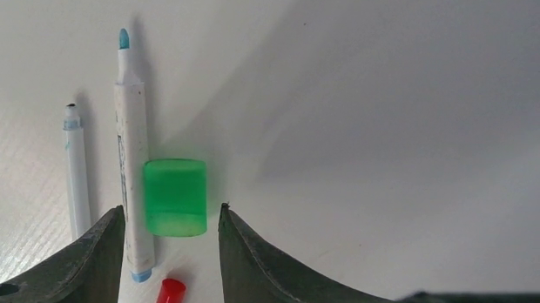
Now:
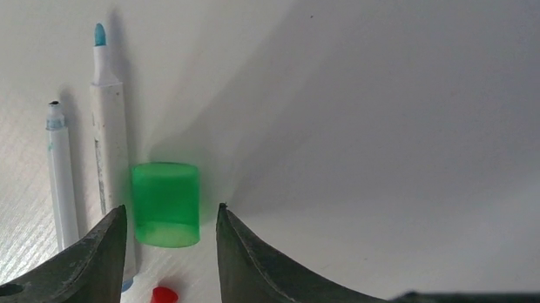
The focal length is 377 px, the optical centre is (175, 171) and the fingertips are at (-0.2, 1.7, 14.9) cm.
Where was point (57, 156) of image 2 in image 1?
[73, 154]
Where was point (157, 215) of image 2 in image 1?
[167, 207]
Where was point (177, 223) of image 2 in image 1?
[187, 213]
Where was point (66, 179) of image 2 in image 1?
[82, 176]
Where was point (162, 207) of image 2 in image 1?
[172, 199]
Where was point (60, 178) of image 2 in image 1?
[76, 175]
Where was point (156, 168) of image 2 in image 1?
[165, 164]
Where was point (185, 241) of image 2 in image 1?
[195, 230]
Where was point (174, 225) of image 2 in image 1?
[184, 215]
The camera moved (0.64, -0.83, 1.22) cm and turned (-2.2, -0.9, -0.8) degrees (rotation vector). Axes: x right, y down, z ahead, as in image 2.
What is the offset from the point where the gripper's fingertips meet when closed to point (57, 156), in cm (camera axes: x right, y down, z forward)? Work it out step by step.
Match in image 1: (73, 154)
Lens distortion: small
Corrected for the turn = (73, 154) rotated by (2.2, 0.9, 0.8) degrees = (79, 138)
Shift in x = 79 - 57 = 22 px
Pixels from centre = 79 - 175 = -96 px
Depth = (focal length * move right - pixels from centre * move ahead) / shift = (377 * 0.64 - (-96) * 1.22) / 22 = (241.28 - (-117.12)) / 22 = 358.4 / 22 = 16.3 cm
Right of the camera = (x - centre x) * depth / focal length = (57 - 175) * 16.3 / 377 = -5.1 cm
Down from the camera = (y - centre y) * depth / focal length = (156 - 171) * 16.3 / 377 = -0.6 cm
Offset = (right, down, depth) - fingertips = (-5.1, -0.6, 16.3) - (-0.2, 1.7, 14.9) = (-4.9, -2.3, 1.4) cm
Between the fingers? no
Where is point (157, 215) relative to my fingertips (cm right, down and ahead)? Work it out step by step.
Match in image 1: (167, 207)
Lens distortion: small
Corrected for the turn = (167, 207) rotated by (2.2, 0.9, 0.8) degrees = (173, 192)
Shift in y = 192 - 215 = -23 px
Pixels from centre = 192 - 171 = 21 px
Depth = (focal length * move down - pixels from centre * move ahead) / shift = (377 * (-0.83) - 21 * 1.22) / (-23) = (-312.91 - 25.62) / (-23) = -338.53 / (-23) = 14.7 cm
Right of the camera = (x - centre x) * depth / focal length = (157 - 175) * 14.7 / 377 = -0.7 cm
Down from the camera = (y - centre y) * depth / focal length = (215 - 171) * 14.7 / 377 = 1.7 cm
Offset = (right, down, depth) - fingertips = (-0.7, 1.7, 14.7) - (-0.2, 1.7, 14.9) = (-0.5, 0.0, -0.2) cm
Between the fingers? yes
